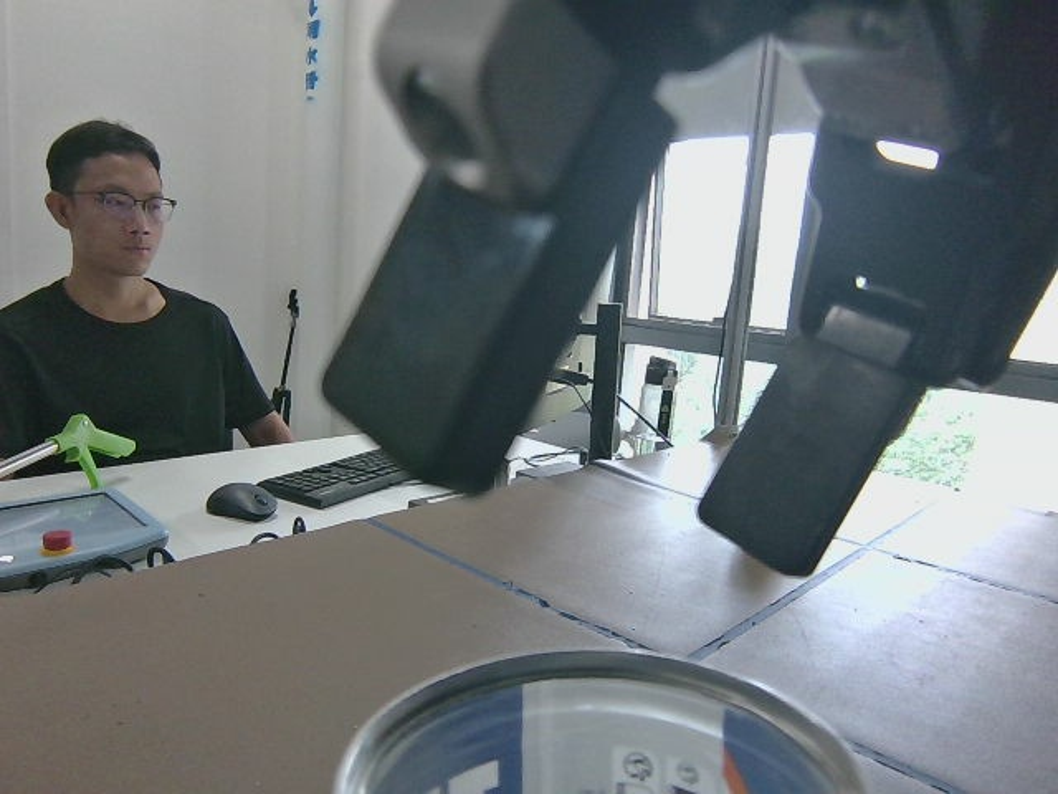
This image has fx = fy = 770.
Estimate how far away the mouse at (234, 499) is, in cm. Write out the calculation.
Real size ~ 9.5 cm
Edge pixels: (210, 495), (277, 507)
Apparent size = sqrt((277 - 210)**2 + (507 - 495)**2) = 68 px
Distance = focal length * real size / apparent size = 770 * 9.5 / 68 = 107.6 cm
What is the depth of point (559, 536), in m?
0.828
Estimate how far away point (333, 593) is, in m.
0.650
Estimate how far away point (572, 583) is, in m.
0.709
